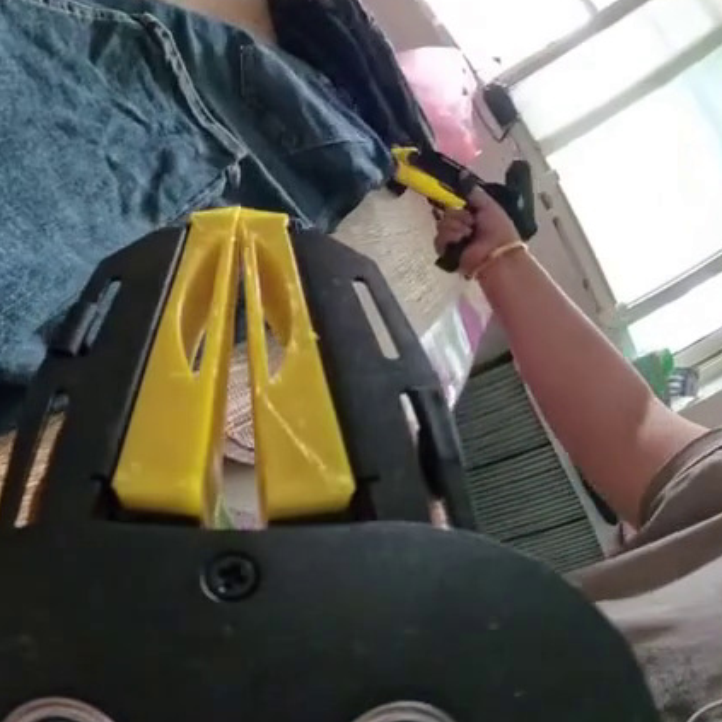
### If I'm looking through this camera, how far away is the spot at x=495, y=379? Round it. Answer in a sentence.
From the viewpoint of this photo, the spot at x=495, y=379 is 2.5 m away.

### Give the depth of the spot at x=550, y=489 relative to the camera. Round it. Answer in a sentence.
The camera sees the spot at x=550, y=489 at a depth of 2.5 m.

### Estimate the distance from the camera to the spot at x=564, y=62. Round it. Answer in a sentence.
The distance from the camera to the spot at x=564, y=62 is 2.3 m.

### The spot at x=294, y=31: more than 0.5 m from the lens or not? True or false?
true

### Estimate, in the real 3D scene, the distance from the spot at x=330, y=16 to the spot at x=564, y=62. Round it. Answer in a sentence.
The estimated distance from the spot at x=564, y=62 to the spot at x=330, y=16 is 2.0 m.

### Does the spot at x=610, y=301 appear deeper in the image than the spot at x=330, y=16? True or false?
true

